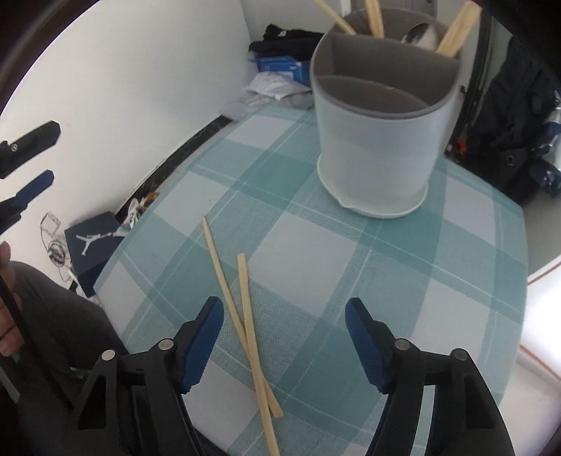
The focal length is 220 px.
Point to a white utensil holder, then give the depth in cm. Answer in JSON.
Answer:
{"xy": [379, 133], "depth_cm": 10.8}

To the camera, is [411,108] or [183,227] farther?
[183,227]

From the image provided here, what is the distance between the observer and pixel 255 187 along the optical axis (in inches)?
8.51

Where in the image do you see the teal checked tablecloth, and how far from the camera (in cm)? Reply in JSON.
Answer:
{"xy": [316, 267], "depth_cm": 16.7}

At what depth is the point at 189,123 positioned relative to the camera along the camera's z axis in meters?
0.873

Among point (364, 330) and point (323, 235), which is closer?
point (364, 330)

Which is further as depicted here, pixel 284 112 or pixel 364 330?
pixel 284 112

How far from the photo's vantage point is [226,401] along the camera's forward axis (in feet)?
0.402

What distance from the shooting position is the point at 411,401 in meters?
0.042

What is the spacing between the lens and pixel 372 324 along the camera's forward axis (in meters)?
0.083

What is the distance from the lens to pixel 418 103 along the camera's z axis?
0.088m

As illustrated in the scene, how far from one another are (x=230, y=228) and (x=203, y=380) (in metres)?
0.134

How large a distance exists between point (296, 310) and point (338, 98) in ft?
0.485

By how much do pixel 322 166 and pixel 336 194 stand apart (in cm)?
3.4

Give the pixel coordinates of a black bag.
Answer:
[515, 105]

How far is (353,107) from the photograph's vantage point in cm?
10.5

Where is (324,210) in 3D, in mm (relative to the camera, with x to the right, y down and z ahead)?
(34, -30, 192)

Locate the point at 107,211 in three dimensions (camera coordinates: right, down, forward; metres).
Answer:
(-0.817, -0.148, 0.728)

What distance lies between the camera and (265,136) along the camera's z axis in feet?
0.850
